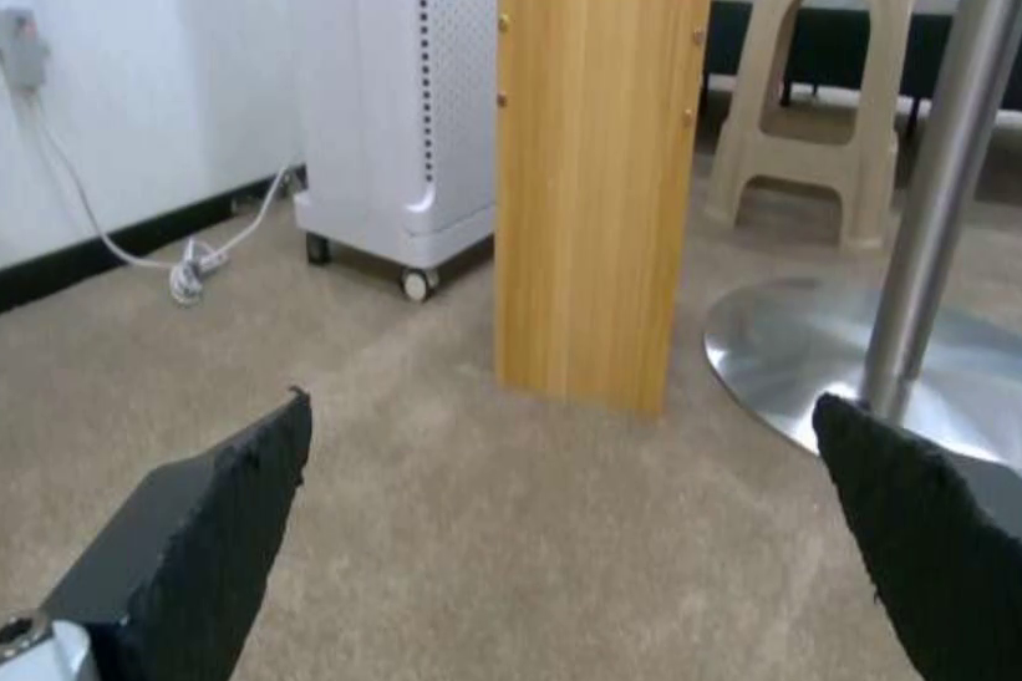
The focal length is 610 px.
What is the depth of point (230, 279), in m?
1.110
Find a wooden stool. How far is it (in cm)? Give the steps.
Pixel: (596, 182)
Endpoints: (497, 189), (688, 192)
Size in pixels = √((688 - 497)² + (192 - 189)²) = 191 px
Physical size ≈ 22.8 cm
Distance = focal length · physical size / size in pixels = 610 · 22.8 / 191 = 72.8 cm
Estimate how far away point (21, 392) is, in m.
0.804
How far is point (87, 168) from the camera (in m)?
1.056
